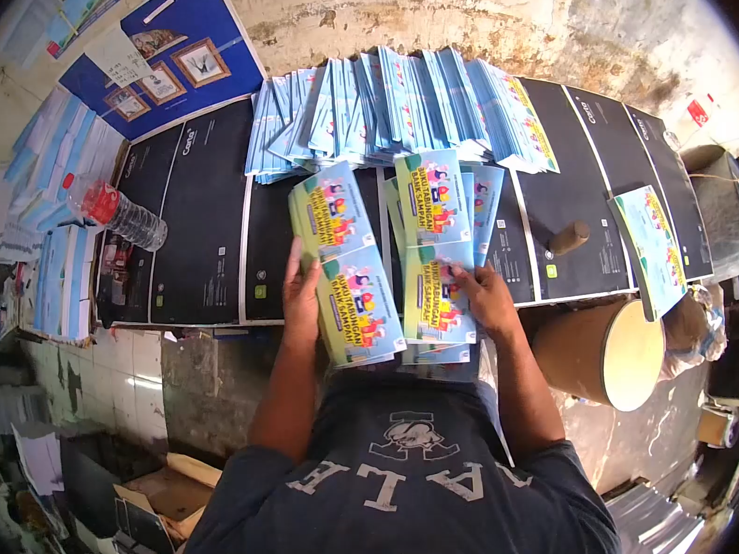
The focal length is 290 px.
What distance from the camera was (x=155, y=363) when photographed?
134.6 cm

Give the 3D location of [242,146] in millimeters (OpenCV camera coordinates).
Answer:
(-308, -320, 604)

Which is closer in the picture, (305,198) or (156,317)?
(305,198)

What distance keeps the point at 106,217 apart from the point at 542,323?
151.7cm

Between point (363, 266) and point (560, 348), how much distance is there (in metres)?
0.956

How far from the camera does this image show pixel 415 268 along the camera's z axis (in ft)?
1.459

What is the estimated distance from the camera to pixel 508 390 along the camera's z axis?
1.157 ft

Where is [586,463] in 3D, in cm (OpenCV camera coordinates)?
(117.5, 98.8, 95.7)

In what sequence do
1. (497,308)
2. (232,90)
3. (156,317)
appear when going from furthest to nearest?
(232,90), (156,317), (497,308)

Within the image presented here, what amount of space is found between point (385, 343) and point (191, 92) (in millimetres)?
839

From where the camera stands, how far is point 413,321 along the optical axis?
0.406 meters

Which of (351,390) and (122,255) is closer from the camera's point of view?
(351,390)

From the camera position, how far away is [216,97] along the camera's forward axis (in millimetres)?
627

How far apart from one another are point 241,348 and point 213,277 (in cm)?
89.8

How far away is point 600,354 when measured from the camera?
0.648 meters

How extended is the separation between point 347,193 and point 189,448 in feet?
5.494

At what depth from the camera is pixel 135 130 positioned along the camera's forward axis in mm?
633

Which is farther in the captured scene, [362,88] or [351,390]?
[362,88]

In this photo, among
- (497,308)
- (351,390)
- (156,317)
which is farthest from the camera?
(156,317)

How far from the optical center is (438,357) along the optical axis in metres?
0.418

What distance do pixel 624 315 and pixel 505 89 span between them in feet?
2.465

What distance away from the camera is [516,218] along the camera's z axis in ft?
1.672

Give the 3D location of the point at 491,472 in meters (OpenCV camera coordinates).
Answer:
(0.131, 0.205, 0.231)
